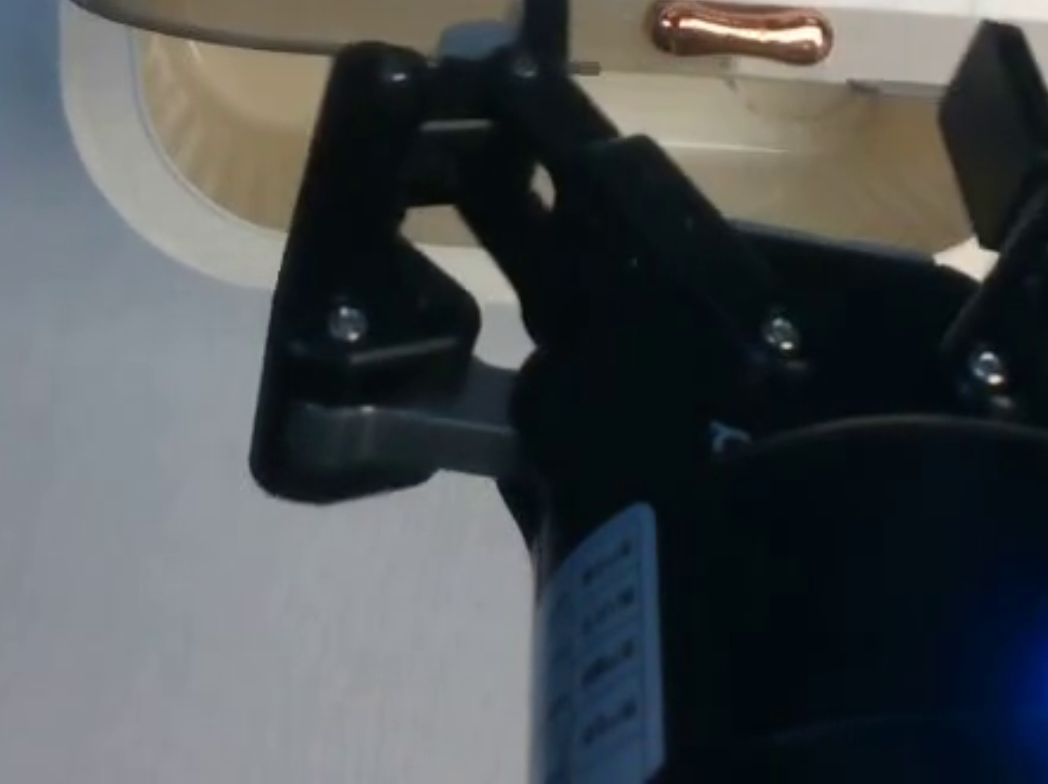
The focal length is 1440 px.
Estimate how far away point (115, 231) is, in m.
0.62
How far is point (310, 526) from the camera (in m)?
0.67
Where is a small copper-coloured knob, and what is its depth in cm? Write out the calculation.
Location: (737, 34)
Edges: (649, 26), (832, 39)
Size in pixels = sqrt((832 - 649)**2 + (39 - 26)**2) = 183 px
Real size ~ 4.4 cm
Distance = focal length * real size / size in pixels = 1440 * 4.4 / 183 = 34.6 cm
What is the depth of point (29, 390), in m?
0.63
